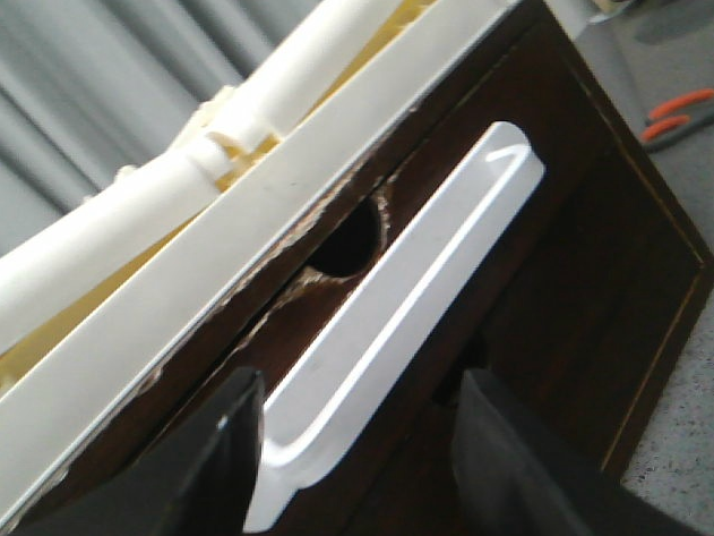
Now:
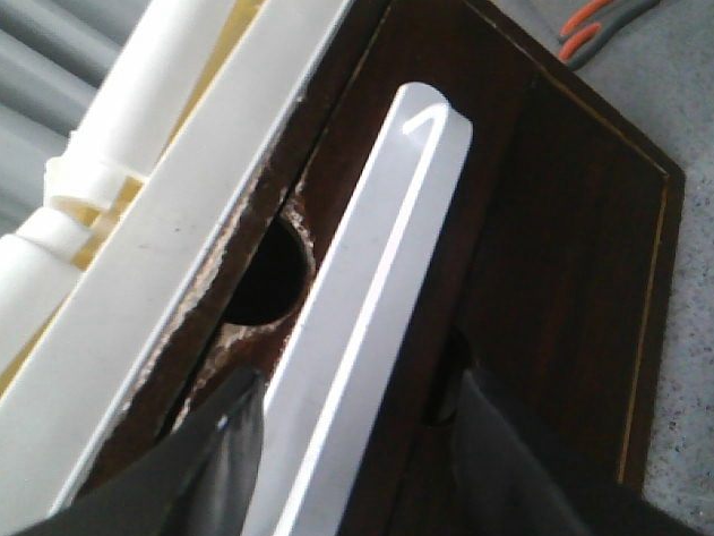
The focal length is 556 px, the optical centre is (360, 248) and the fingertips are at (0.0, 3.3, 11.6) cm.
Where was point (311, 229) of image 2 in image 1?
[391, 215]
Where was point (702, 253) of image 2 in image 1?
[712, 340]
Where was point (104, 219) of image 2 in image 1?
[240, 160]
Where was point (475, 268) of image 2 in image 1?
[511, 289]
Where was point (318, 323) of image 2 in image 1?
[376, 289]
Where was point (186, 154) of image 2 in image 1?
[316, 128]
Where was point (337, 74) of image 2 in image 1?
[447, 98]
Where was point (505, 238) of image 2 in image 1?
[543, 273]
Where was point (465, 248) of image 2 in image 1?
[507, 270]
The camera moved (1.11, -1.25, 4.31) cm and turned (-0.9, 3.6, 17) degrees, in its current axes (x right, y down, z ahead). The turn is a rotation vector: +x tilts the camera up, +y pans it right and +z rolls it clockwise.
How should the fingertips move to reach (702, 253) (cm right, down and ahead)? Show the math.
Same point in image 1: (712, 340)
Lens distortion: small
Without the rotation = (712, 340) rotated by (0.9, -3.6, -17) degrees = (675, 230)
Parallax in x = 675 - 702 = -27 px
Pixels from centre = 675 - 360 = 315 px
Depth = (focal length · move right - pixels from centre · move ahead) / parallax = (556 · 1.11 - 315 · 4.31) / (-27) = (617.16 - 1357.65) / (-27) = -740.49 / (-27) = 27.4 cm
Right of the camera ≈ 16.6 cm
Down from the camera ≈ 0.2 cm
From the fingertips = (right, down, depth) - fingertips = (16.6, 0.2, 27.4) - (0.0, 3.3, 11.6) = (16.6, -3.1, 15.8) cm
Between the fingers? no
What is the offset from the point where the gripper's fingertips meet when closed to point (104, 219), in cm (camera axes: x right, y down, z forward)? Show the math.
Same point in image 1: (240, 160)
Lens distortion: small
Without the rotation = (240, 160) rotated by (0.9, -3.6, -17) degrees = (181, 195)
Parallax in x = 181 - 104 = 77 px
Pixels from centre = 181 - 360 = -179 px
Depth = (focal length · move right - pixels from centre · move ahead) / parallax = (556 · 1.11 - (-179) · 4.31) / 77 = (617.16 - (-771.49)) / 77 = 1388.65 / 77 = 18.0 cm
Right of the camera = (x - centre x) · depth / focal length = (104 - 360) · 18.0 / 556 = -8.3 cm
Down from the camera = (y - centre y) · depth / focal length = (219 - 248) · 18.0 / 556 = -0.9 cm
From the fingertips = (right, down, depth) - fingertips = (-8.3, -0.9, 18.0) - (0.0, 3.3, 11.6) = (-8.3, -4.2, 6.4) cm
Between the fingers? no
